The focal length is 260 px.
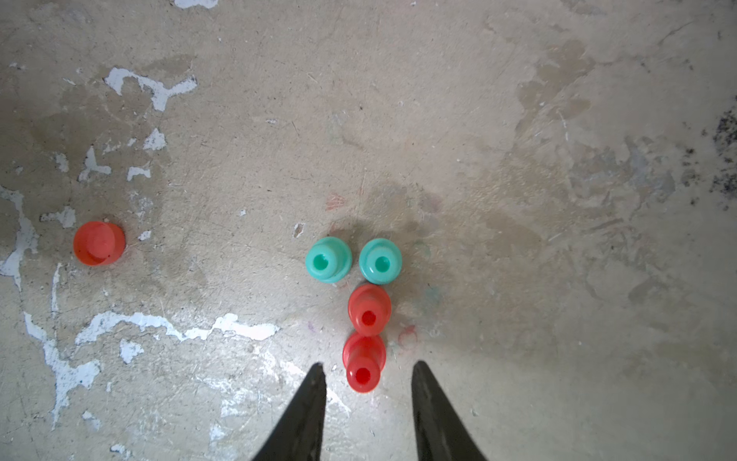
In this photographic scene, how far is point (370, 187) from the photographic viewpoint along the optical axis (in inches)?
6.70

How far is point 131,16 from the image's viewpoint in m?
0.18

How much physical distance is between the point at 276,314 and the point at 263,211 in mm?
63

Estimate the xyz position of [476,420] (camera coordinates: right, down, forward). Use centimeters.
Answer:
(6.8, 11.1, 16.2)

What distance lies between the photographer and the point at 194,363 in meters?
0.17

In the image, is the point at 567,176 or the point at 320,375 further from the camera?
the point at 567,176

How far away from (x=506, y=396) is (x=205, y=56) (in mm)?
286

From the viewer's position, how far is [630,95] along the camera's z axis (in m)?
0.17

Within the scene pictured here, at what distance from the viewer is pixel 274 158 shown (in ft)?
0.56

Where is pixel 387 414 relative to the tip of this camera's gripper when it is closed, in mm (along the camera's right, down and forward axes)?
(12, 57, 67)

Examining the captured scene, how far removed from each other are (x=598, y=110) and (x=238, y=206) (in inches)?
9.65

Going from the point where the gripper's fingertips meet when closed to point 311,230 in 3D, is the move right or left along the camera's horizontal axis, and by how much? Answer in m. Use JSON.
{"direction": "left", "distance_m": 0.037}

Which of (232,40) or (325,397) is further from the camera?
(232,40)

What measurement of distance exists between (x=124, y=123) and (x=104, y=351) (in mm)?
140

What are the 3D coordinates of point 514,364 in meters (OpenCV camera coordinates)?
(0.093, 0.080, 0.164)

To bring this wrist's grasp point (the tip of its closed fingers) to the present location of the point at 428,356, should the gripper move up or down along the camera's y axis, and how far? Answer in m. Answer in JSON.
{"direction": "down", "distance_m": 0.024}

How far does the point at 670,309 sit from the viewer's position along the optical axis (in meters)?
0.17

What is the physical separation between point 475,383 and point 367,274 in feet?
0.33

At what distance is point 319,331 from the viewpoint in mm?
165

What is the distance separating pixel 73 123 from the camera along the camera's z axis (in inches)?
6.84

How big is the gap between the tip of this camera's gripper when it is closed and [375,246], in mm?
62

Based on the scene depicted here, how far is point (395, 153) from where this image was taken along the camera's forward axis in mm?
171

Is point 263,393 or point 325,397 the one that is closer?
point 325,397

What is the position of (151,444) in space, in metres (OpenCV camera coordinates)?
(-0.135, 0.125, 0.162)

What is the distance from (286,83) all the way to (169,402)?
0.21 m
